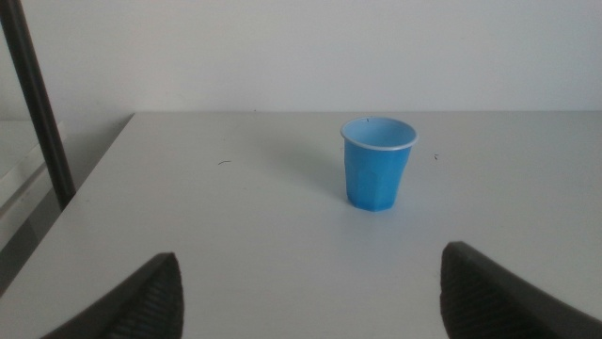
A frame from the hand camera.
Prompt: To shift the view from the dark upright bar toward the cup, should the camera pan left or right?
Response: right

Prompt: If y increases upward from the bottom of the image, is the y of the dark upright bar minus the y of the cup positive or negative?
Response: positive

Prompt: If a sideways scanning beam hits the dark upright bar after the cup, is it travelling toward the left or right?
Response: left

Prompt: Trimming the image upward from its lower edge, which of the cup or the dark upright bar is the first to be trimmed off?
Response: the cup

